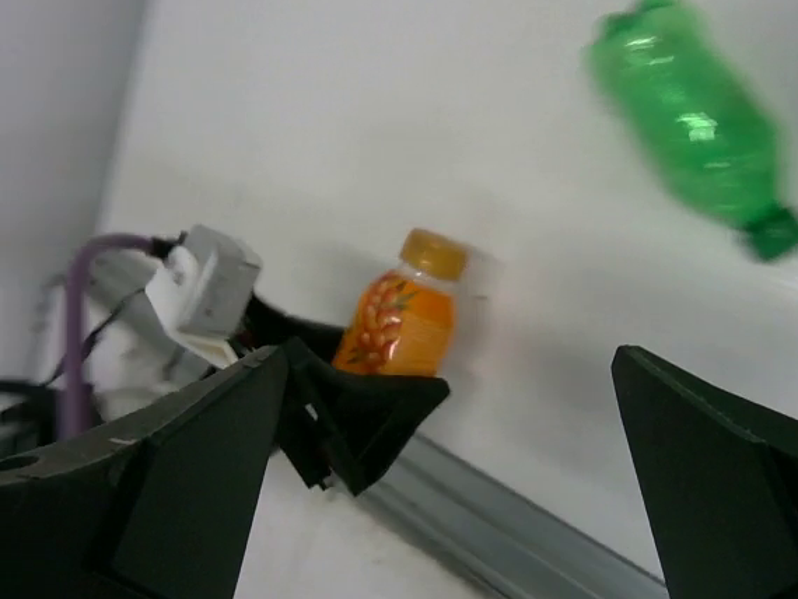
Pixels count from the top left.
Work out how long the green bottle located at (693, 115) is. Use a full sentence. At full length, the green bottle located at (693, 115) measures close to 15.5 cm.
